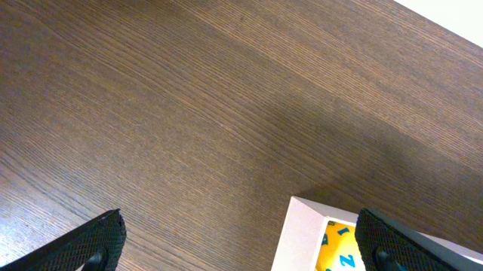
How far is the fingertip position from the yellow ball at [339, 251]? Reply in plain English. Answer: The gap from the gripper tips to the yellow ball at [339, 251] is around 17 centimetres.
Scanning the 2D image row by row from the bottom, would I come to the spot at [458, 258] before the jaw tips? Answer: Yes.
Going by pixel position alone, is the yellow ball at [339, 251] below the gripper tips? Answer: Yes.
